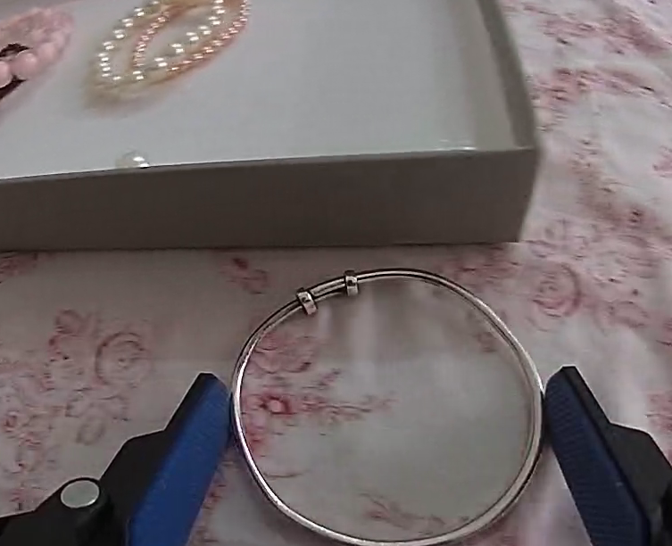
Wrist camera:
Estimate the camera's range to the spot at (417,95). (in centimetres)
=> 18.5 cm
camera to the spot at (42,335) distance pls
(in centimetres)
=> 14.3 cm
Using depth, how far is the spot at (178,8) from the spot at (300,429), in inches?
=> 8.1 in
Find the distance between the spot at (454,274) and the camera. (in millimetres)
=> 143 mm
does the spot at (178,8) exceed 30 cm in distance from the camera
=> nope
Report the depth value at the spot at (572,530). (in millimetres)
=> 102 mm
